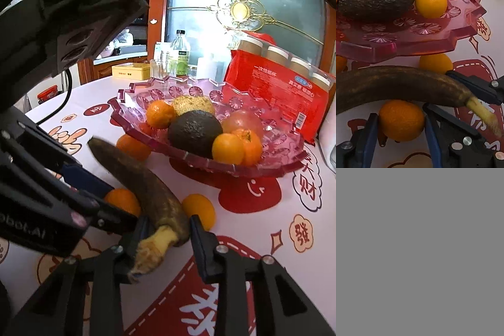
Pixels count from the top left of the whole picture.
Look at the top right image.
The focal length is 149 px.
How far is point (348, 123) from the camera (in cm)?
12.9
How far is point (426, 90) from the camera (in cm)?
11.4
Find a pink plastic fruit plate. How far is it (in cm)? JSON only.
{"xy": [376, 45], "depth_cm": 8.5}
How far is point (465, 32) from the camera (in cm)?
10.6
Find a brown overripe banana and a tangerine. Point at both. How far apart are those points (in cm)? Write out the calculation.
Brown overripe banana: pixel (381, 89), depth ≈ 10.8 cm
Tangerine: pixel (402, 121), depth ≈ 10.9 cm
Difference in the image plane ≈ 2.8 cm
Depth difference = 10.9 − 10.8 = 0.1 cm
Distance = √(difference in the image plane² + depth difference²) = √(2.8² + 0.1²) = 2.8 cm
